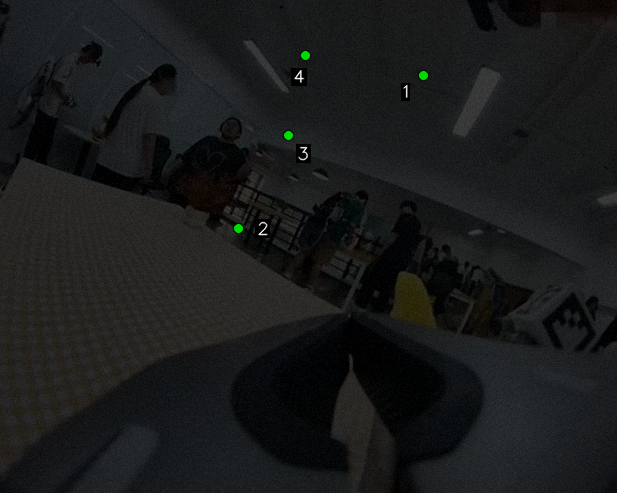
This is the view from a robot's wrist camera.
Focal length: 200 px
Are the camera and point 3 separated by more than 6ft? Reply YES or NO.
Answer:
YES
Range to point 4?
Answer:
9ft
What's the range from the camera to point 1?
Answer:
7ft
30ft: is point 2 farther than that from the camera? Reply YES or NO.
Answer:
NO
